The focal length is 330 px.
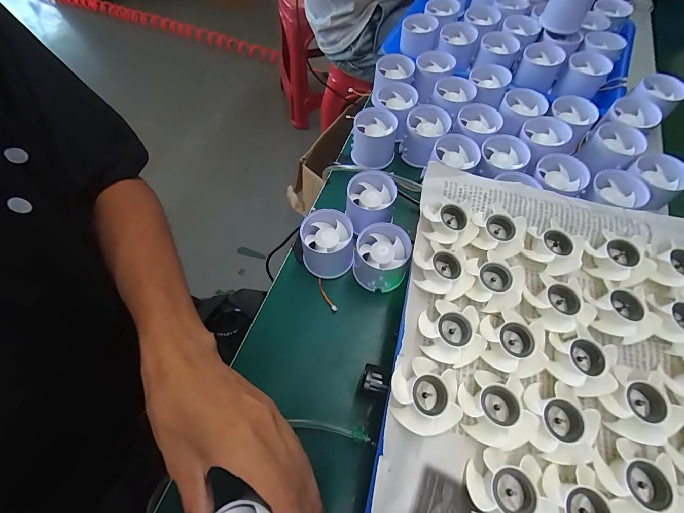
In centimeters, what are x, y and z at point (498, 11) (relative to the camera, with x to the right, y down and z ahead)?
(23.2, -36.2, 49.2)

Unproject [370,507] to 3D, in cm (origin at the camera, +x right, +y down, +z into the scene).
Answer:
(1.6, 14.0, 18.6)

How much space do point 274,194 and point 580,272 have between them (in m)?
2.022

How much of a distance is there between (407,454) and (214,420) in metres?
0.120

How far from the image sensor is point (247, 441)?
0.199 m

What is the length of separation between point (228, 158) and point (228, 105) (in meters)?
0.309

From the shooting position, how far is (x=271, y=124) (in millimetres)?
1930

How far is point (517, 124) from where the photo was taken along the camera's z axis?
39.1 centimetres

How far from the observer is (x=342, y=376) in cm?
30.9

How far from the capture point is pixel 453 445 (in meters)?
0.206

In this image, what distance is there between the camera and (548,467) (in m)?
0.197

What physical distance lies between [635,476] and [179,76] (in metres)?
2.378

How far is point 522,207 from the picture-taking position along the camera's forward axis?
0.929 feet

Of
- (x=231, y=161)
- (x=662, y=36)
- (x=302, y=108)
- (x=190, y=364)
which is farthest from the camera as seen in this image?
(x=231, y=161)

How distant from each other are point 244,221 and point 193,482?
2.153 m

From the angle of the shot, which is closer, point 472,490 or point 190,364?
point 472,490

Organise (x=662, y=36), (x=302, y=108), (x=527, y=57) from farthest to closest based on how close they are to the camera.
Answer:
1. (x=302, y=108)
2. (x=662, y=36)
3. (x=527, y=57)

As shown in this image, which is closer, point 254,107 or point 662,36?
point 662,36

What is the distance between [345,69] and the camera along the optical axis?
36.73 inches

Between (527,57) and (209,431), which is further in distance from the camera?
(527,57)

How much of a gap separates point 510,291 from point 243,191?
2.132 metres

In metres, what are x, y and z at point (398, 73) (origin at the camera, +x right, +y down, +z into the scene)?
(0.077, -0.252, 0.457)

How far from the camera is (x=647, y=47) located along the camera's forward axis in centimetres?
63.4
